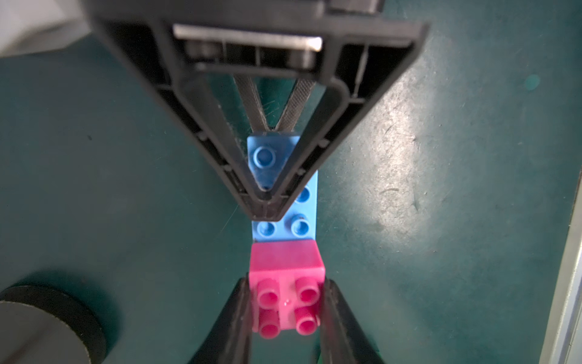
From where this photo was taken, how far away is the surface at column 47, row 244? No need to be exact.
Approximately 18 cm.
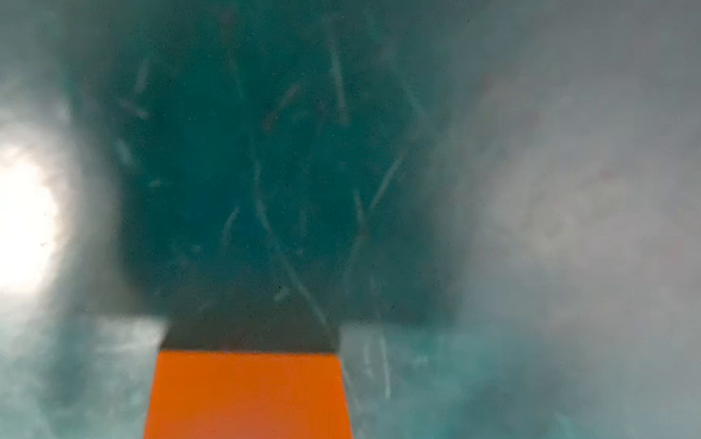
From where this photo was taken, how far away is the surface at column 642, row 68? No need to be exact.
Approximately 8 cm.
